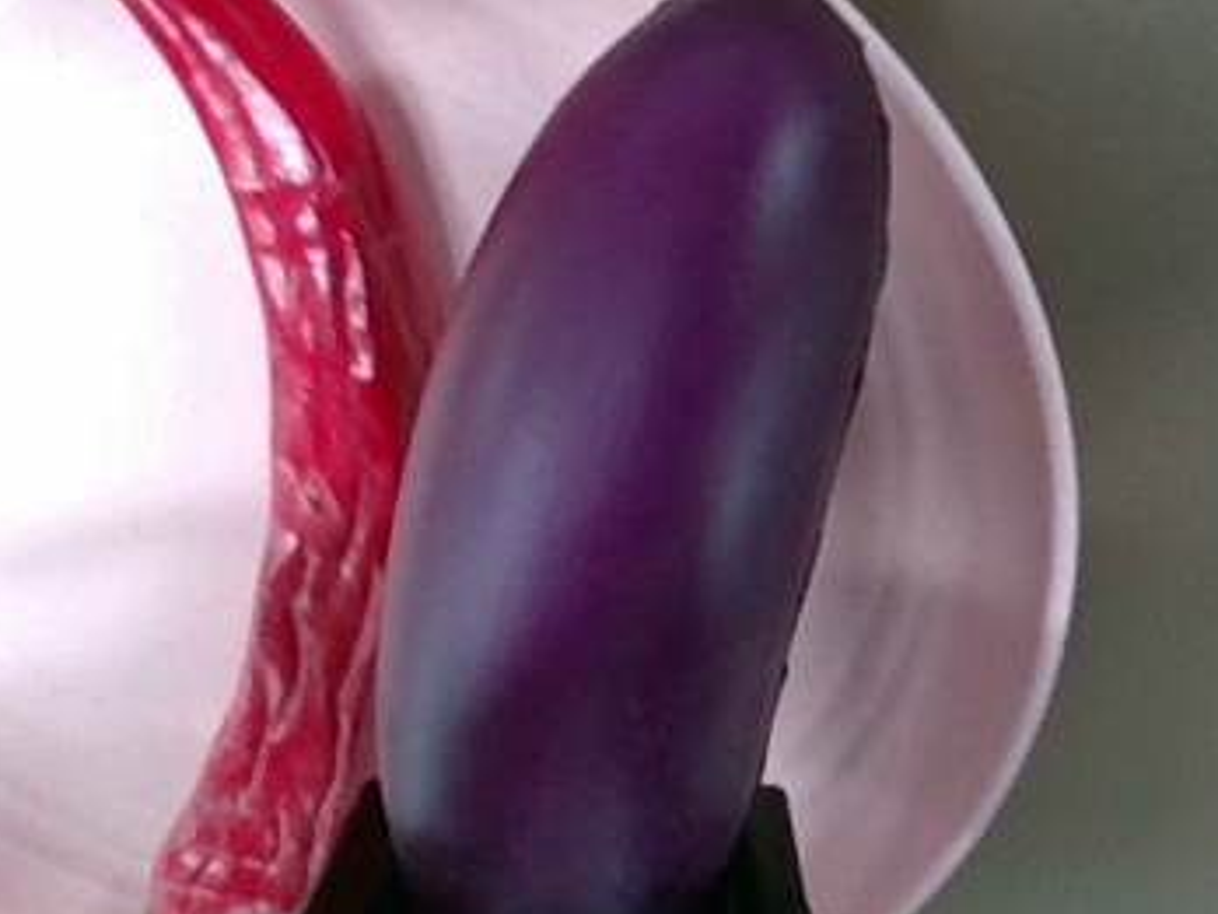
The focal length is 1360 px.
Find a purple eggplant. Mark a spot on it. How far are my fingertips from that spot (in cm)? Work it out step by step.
Where the fingertips would meet: pixel (569, 861), depth ≈ 16.4 cm
Purple eggplant: pixel (649, 365), depth ≈ 11.0 cm
Forward = object depth − fingertip depth = 11.0 − 16.4 = -5.4 cm
Right of the fingertips ≈ 1.0 cm
Down from the fingertips ≈ -6.1 cm
Total distance = √(forward² + right² + down²) = √((-5.4)² + 1.0² + (-6.1)²) = 8.2 cm
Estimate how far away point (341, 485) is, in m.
0.164
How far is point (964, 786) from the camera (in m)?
0.177
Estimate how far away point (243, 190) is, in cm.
15.5
